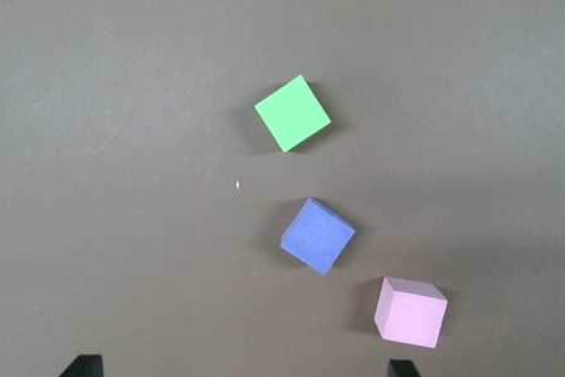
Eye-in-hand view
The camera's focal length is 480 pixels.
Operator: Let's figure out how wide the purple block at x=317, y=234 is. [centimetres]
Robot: I'd estimate 6.4 cm.
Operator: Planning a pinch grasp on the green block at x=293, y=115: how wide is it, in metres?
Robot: Approximately 0.062 m.
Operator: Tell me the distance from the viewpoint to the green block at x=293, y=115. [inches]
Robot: Estimated at 20.7 in.
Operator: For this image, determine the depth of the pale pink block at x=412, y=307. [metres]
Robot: About 0.543 m.
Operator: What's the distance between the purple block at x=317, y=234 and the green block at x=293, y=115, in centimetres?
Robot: Looks like 13.5 cm.
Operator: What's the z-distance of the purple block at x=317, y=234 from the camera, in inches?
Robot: 21.3 in.
